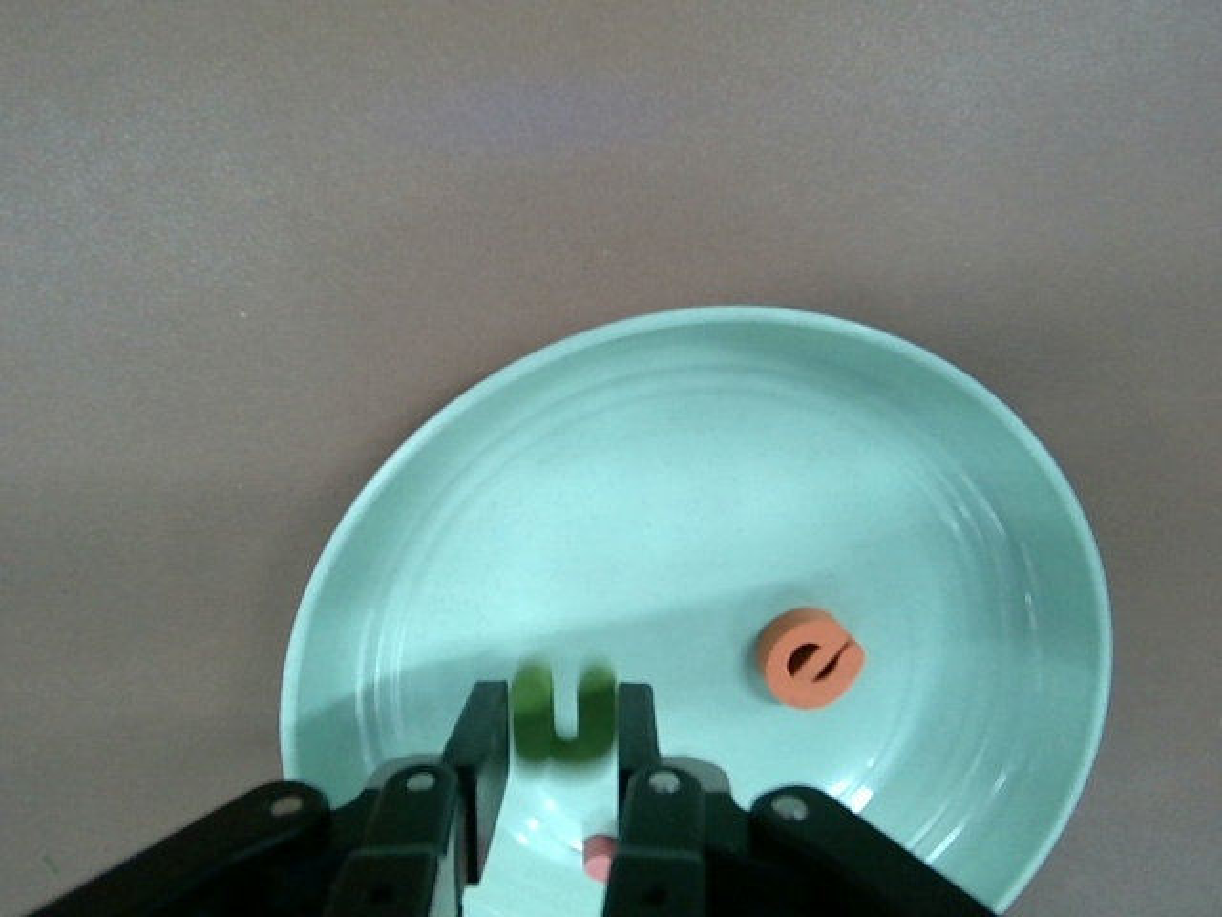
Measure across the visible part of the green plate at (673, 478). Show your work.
Physical span ≈ 18.0 cm
Opposite edges: (342, 520), (1109, 644)
Apparent span = √((1109 - 342)² + (644 - 520)²) = 777 px
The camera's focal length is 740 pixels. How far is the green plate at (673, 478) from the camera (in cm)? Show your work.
Depth = focal length · physical span / apparent span = 740 · 18.0 / 777 = 17.1 cm
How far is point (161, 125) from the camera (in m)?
0.16
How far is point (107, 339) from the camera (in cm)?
16.4
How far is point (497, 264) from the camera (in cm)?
17.0
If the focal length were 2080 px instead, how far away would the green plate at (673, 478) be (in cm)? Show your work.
Depth = focal length · physical span / apparent span = 2080 · 18.0 / 777 = 48.2 cm
